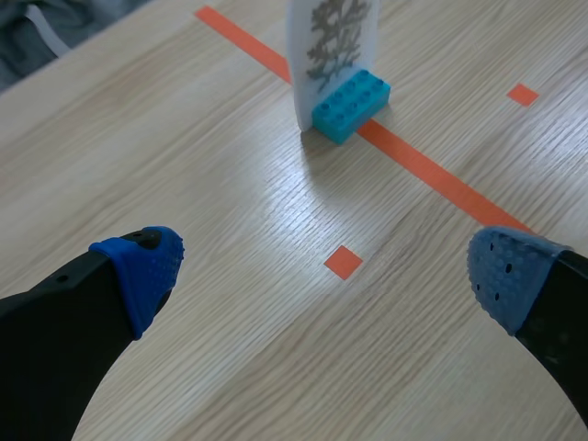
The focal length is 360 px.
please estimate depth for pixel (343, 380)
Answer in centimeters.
about 22.6 cm
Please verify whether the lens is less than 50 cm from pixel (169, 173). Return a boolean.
true
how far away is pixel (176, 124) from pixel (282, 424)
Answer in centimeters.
about 25.9 cm
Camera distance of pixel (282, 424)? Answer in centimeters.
about 22.0 cm
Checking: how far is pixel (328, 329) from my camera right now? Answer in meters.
about 0.240 m
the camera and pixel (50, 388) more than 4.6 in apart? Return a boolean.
false
